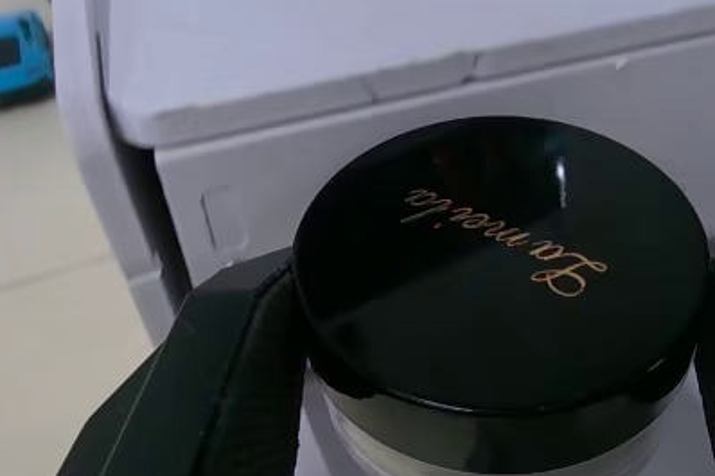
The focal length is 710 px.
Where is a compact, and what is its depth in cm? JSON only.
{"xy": [503, 272], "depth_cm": 8.5}
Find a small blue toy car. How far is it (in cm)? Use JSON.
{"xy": [4, 61], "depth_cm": 35.3}
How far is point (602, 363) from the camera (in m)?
0.074
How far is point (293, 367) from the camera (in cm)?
8.7
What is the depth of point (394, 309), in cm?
8.1
